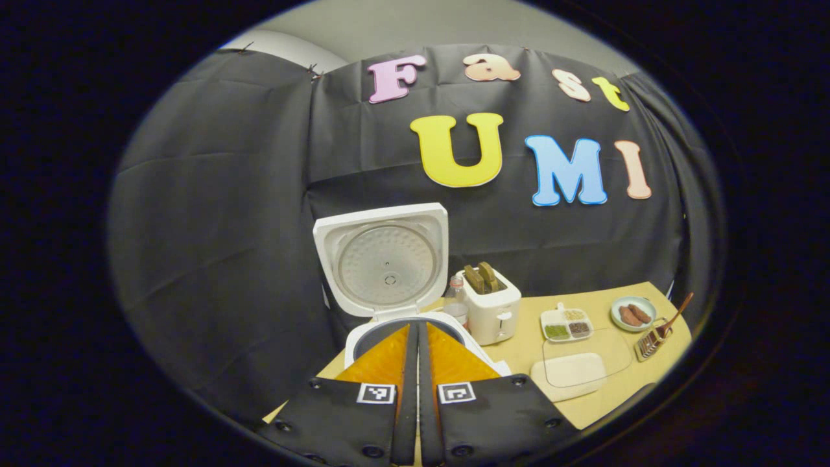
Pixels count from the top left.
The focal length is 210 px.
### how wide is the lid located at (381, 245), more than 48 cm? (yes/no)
no

